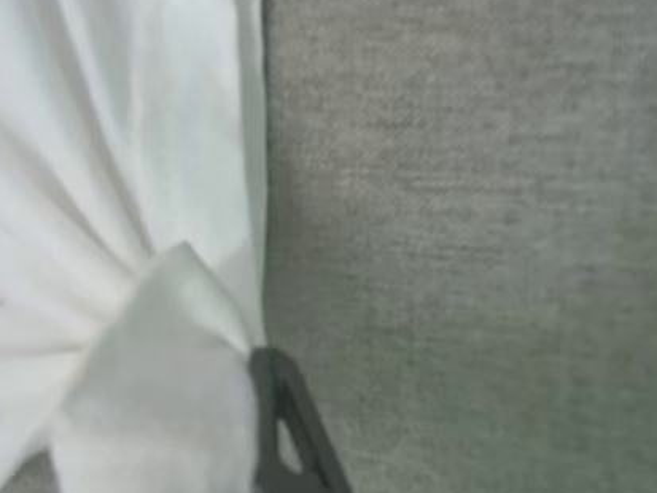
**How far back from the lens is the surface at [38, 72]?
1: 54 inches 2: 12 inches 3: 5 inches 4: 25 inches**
3

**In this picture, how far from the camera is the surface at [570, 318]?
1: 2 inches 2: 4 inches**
2

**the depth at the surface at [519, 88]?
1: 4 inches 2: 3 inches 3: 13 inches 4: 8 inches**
1

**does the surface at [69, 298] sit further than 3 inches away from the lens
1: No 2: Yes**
2

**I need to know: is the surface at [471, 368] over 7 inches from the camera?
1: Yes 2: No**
2

